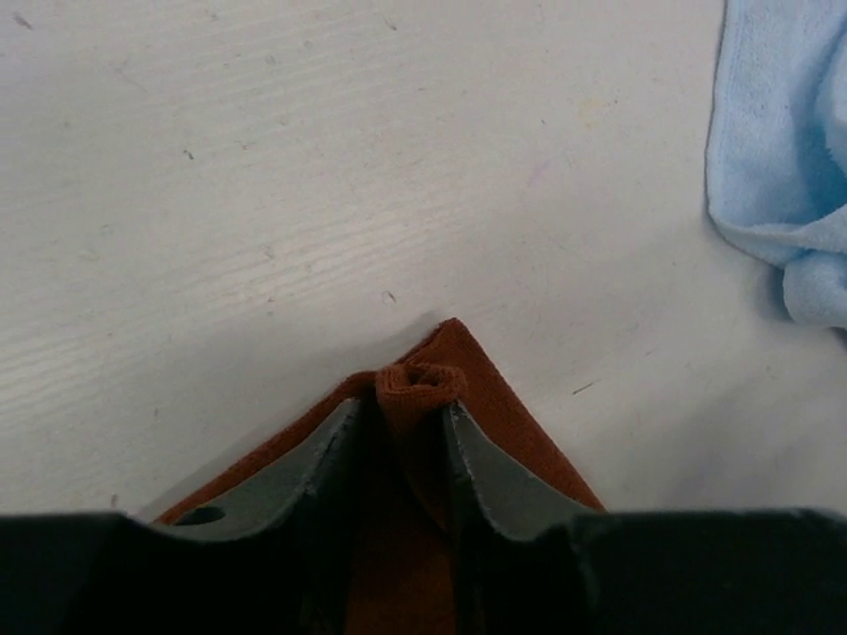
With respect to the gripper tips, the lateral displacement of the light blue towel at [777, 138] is 15.7 cm right.
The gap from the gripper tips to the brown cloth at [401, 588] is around 6.4 cm.
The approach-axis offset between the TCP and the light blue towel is 12.2 cm.
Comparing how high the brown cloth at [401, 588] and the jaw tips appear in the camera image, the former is lower.
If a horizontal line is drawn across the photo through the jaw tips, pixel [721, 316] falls above it.
